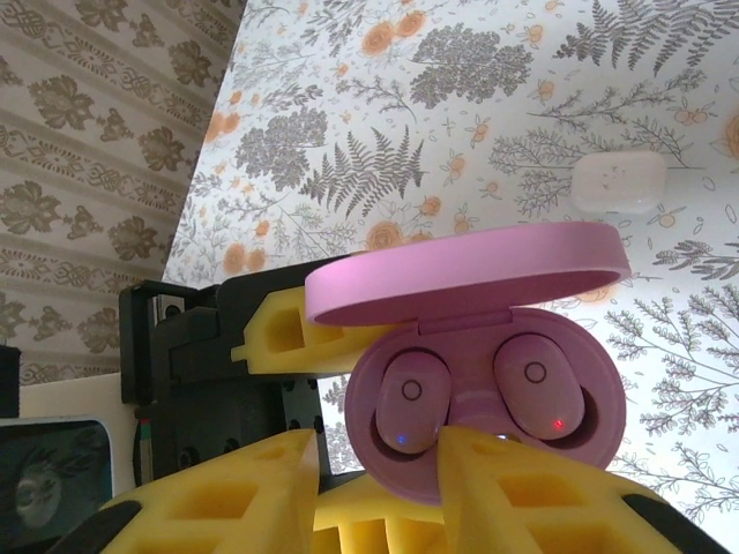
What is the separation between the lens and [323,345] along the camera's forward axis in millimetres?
110

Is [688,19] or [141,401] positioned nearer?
[141,401]

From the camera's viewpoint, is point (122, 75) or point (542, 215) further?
point (122, 75)

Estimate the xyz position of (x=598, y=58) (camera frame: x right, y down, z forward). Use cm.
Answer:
(18.1, -17.5, 35.8)

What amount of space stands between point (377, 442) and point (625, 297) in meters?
0.278

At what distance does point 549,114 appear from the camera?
1.219 ft

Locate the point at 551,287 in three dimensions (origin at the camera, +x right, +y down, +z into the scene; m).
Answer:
(0.036, 0.002, 0.091)

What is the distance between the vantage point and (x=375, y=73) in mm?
490

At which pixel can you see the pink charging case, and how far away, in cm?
(462, 381), 9.8 cm

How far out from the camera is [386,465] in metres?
0.098

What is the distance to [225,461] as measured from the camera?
7.6 centimetres

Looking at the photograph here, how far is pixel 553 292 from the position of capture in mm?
95

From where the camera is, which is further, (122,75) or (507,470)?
(122,75)

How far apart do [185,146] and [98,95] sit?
13.5 cm

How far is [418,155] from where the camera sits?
1.432 ft

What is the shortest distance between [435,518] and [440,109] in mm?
400

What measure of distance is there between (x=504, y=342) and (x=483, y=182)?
12.46 inches

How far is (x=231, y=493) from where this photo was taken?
0.071m
